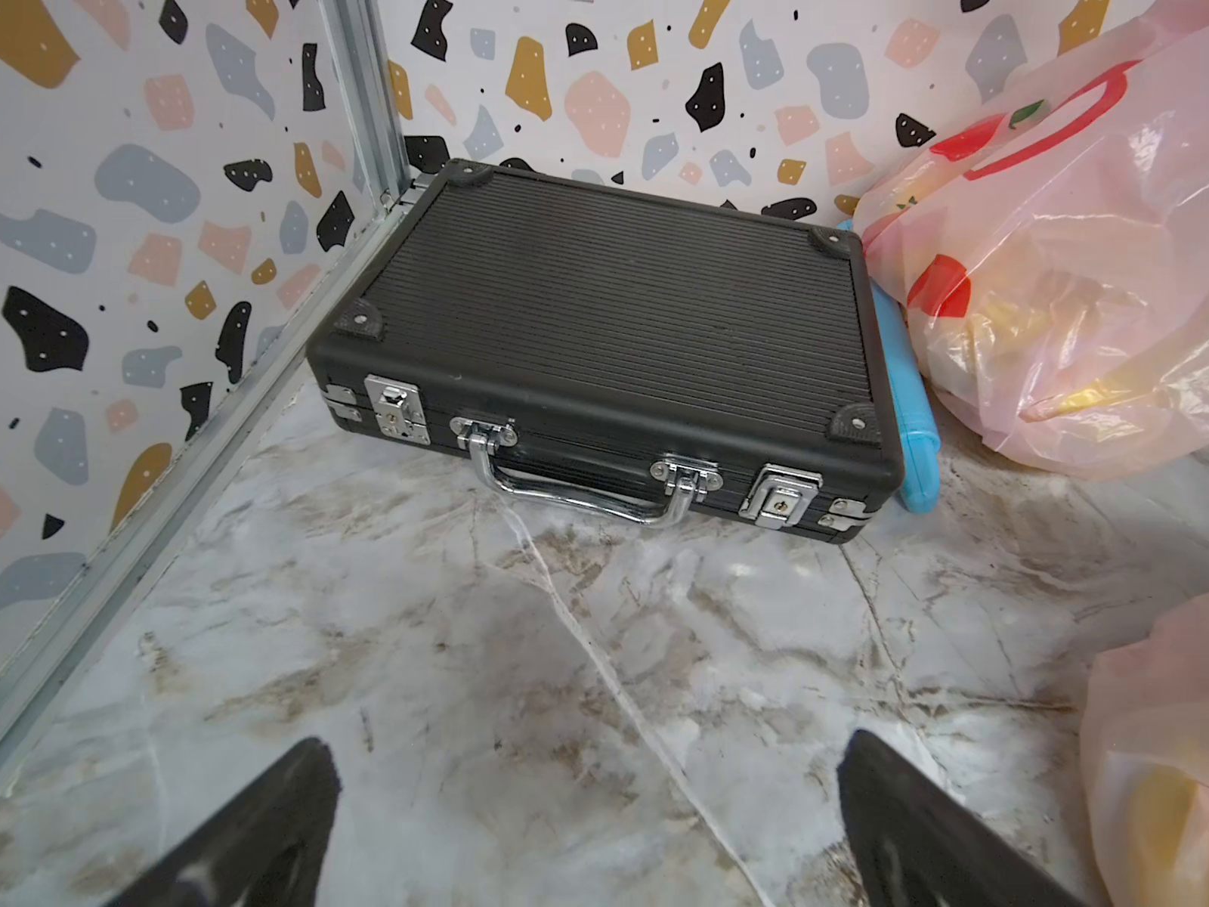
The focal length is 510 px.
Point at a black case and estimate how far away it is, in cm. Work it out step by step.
Pixel: (601, 313)
Endpoints: (338, 299), (894, 406)
Apparent span = √((894 − 338)² + (406 − 299)²) = 566 px
Real span ≈ 28.5 cm
Distance from the camera = focal length × real span / apparent span = 510 × 28.5 / 566 = 25.7 cm
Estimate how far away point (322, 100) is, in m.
0.407
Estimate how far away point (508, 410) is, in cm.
23.7
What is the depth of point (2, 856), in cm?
18.1
